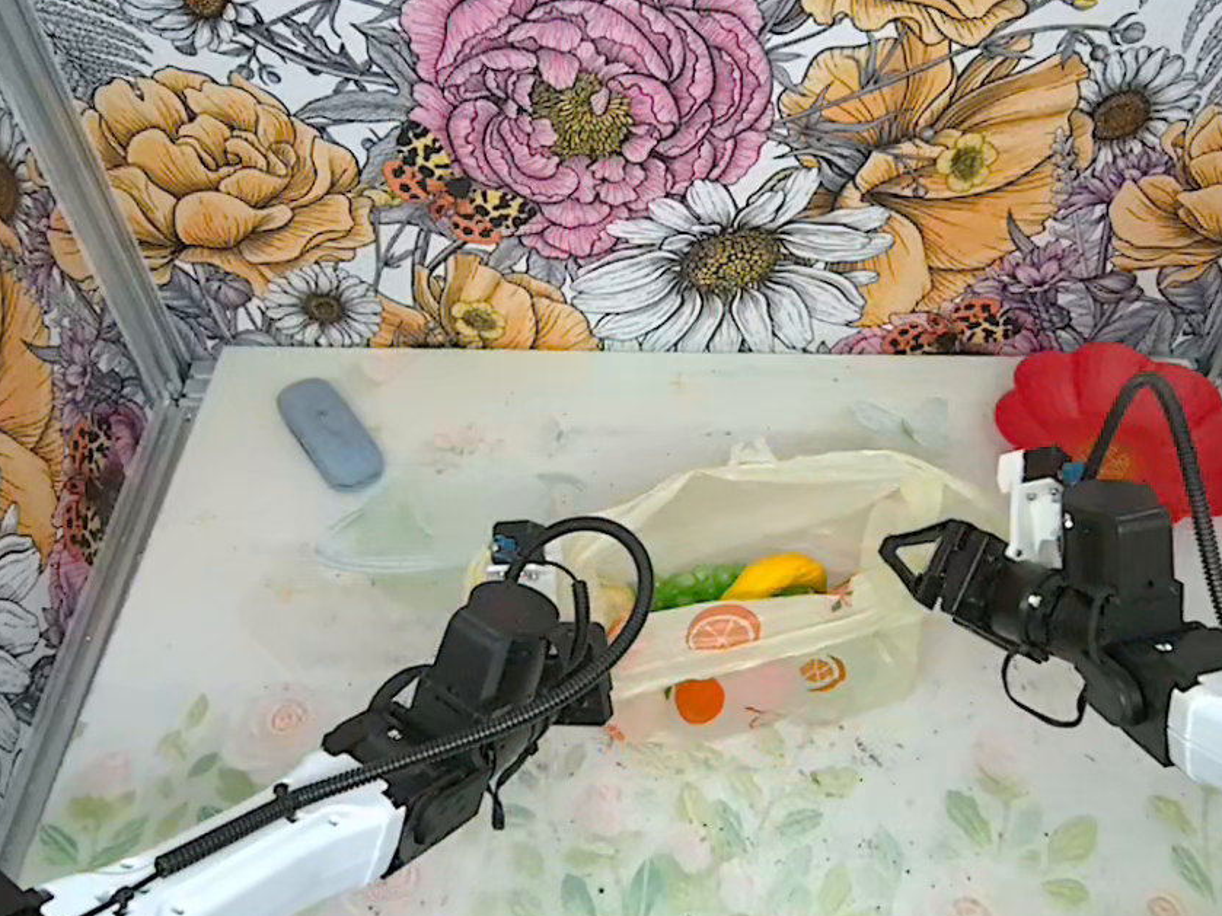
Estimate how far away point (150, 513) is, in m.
1.13
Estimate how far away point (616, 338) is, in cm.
126.7
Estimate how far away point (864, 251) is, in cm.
116.1
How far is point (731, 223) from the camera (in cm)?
113.3
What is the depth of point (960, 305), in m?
1.22
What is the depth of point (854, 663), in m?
0.90
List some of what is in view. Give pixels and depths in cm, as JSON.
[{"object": "blue-grey eraser block", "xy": [332, 439], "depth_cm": 113.0}]
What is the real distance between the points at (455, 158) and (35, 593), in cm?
56.5
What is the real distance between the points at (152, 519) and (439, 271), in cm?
38.7
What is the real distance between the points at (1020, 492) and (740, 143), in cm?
45.6
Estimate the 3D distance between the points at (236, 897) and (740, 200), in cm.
81.8
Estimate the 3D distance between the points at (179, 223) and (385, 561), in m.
0.41
